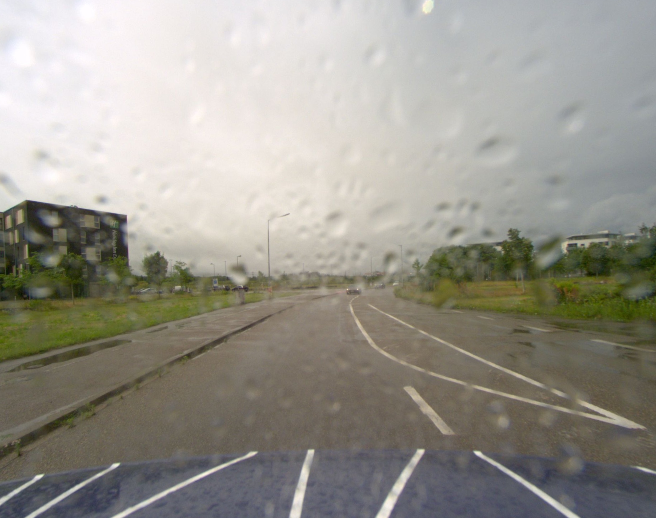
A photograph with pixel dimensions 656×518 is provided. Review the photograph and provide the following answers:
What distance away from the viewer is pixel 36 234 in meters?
51.2

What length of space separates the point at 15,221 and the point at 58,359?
67.4 m

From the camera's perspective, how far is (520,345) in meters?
8.86

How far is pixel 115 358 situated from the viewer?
7.00 metres

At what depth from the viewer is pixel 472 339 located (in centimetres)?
1000

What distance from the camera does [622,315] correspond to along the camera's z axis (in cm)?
1296

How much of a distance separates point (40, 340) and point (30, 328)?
13.4 feet

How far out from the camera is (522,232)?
95.0 feet

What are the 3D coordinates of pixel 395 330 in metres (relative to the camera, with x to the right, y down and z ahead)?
(2.38, 2.60, 11.63)

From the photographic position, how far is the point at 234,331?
11.0 metres

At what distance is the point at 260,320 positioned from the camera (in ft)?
46.0

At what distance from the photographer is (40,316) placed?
18170 millimetres

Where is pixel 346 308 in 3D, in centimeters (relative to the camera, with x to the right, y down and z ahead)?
(121, 334, 2143)

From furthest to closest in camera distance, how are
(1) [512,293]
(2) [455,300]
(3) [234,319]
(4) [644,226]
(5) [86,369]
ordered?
(1) [512,293] > (2) [455,300] > (4) [644,226] > (3) [234,319] > (5) [86,369]

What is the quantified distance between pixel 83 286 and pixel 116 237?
11.5m

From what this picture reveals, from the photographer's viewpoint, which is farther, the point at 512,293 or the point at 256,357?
the point at 512,293

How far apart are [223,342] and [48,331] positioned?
7934mm

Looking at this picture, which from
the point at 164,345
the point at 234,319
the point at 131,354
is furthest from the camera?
the point at 234,319

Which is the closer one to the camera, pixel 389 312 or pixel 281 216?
pixel 389 312

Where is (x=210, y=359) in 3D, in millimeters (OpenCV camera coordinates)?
(-2701, 2288, 7103)

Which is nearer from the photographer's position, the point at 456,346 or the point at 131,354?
the point at 131,354

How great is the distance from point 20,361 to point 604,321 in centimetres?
1894

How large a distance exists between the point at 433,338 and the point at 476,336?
1.52 m
